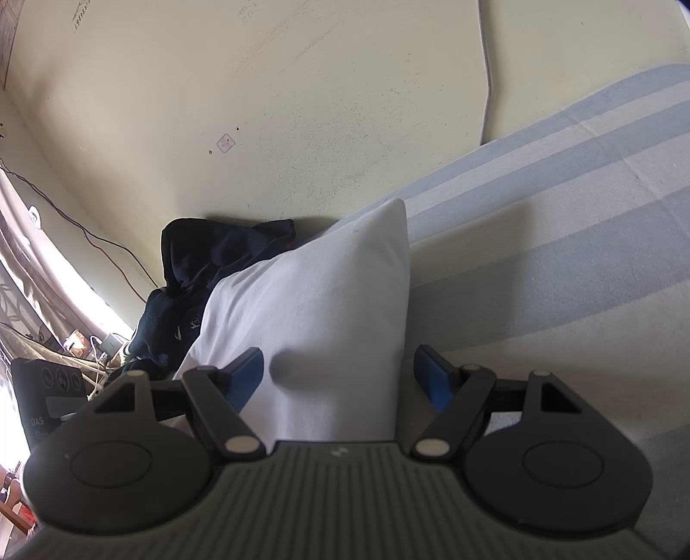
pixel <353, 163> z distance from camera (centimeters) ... 44
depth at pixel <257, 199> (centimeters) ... 54
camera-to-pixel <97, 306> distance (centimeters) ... 70
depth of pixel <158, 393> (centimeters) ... 8
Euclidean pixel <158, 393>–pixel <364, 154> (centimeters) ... 41
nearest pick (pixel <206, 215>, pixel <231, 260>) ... pixel <231, 260>
